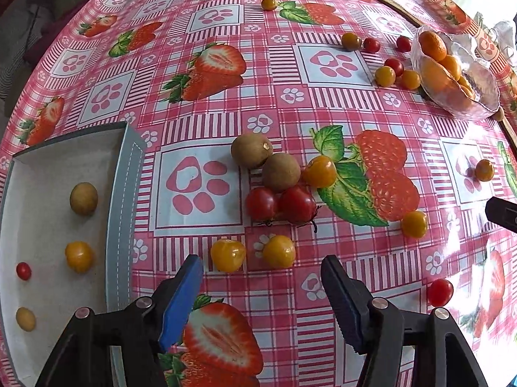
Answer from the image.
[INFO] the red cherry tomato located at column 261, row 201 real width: 2 centimeters.
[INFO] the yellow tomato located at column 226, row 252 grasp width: 2 centimeters.
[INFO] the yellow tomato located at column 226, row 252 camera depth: 13 centimeters.
